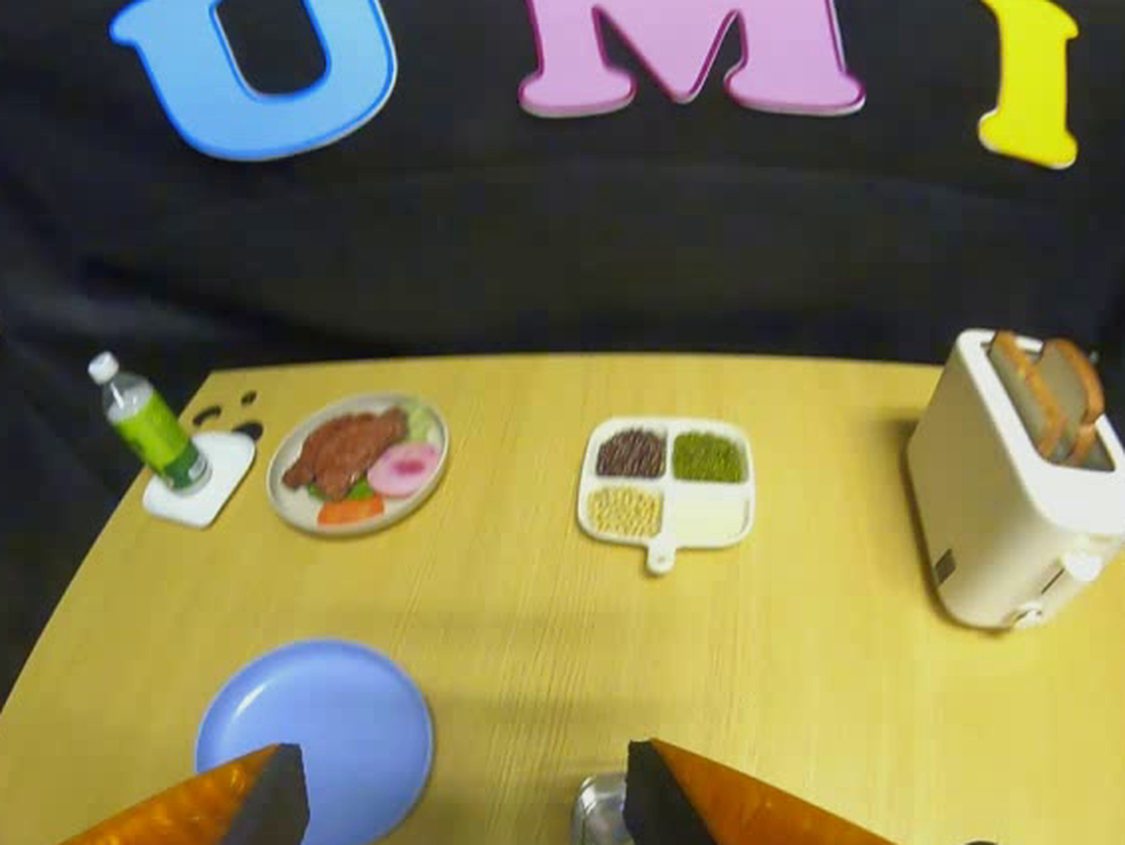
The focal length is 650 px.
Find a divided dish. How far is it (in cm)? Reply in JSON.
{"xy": [668, 486], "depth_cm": 56.6}
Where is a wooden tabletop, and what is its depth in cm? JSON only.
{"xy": [533, 665], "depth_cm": 49.2}
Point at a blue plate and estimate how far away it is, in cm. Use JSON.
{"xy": [334, 720], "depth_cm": 48.1}
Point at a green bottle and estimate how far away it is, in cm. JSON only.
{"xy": [150, 422], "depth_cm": 64.1}
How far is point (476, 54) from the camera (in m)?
0.47
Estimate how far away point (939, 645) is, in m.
0.42
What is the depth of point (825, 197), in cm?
52.0
